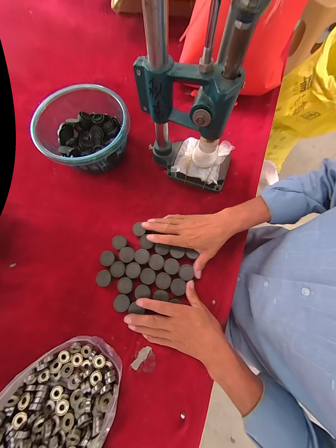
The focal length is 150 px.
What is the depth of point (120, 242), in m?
0.34
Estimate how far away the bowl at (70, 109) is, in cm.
38.6
